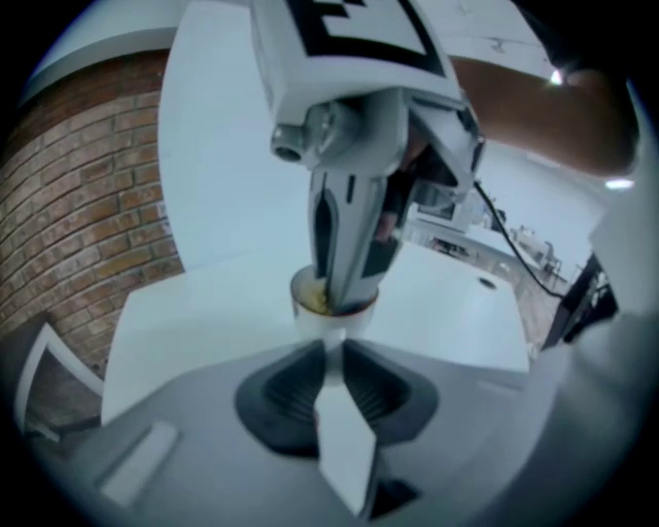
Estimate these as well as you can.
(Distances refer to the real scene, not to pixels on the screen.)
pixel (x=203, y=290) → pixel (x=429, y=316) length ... 41.1 cm.
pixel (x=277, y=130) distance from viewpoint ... 8.4 cm.
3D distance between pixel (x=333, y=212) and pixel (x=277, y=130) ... 7.1 cm.
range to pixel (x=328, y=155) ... 8.1 cm.
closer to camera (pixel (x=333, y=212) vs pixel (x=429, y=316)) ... Pixel (x=333, y=212).
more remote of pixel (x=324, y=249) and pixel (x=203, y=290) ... Pixel (x=203, y=290).
